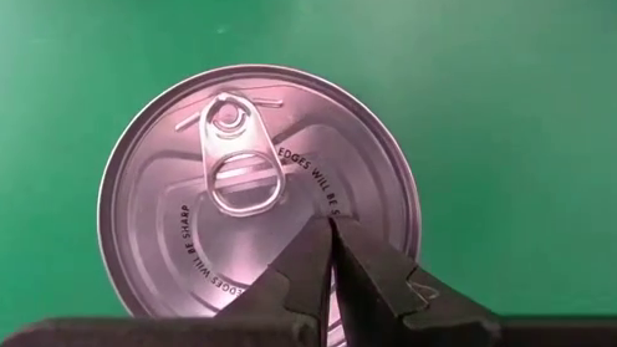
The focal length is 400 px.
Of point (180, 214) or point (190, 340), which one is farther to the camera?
point (180, 214)

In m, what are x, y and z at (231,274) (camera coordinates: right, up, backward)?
(-0.025, -0.032, -0.130)

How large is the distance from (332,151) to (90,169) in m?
0.083

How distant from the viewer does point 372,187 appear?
126 millimetres

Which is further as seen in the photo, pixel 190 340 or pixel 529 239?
pixel 529 239

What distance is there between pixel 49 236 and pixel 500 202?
0.156 m

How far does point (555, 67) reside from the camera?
0.413 ft

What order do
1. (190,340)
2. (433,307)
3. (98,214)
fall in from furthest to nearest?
1. (98,214)
2. (433,307)
3. (190,340)

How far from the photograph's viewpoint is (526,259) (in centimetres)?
13.6

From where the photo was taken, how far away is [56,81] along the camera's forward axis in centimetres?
13.1

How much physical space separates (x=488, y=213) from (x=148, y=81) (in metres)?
0.120

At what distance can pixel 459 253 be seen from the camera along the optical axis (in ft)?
0.447

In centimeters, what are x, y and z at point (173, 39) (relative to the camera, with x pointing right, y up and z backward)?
(-4.4, 4.4, -12.8)

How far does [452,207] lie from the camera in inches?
5.27

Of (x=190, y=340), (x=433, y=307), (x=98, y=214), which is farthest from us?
(x=98, y=214)

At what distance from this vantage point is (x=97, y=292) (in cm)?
14.3

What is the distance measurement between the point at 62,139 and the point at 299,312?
11.7 cm

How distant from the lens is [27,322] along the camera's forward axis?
0.146m

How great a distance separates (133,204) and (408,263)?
8.9 cm

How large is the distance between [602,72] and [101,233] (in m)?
0.165

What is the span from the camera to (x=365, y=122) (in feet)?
0.409

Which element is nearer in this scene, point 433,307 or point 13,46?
point 433,307

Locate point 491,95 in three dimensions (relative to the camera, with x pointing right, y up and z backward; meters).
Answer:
(0.058, 0.025, -0.128)
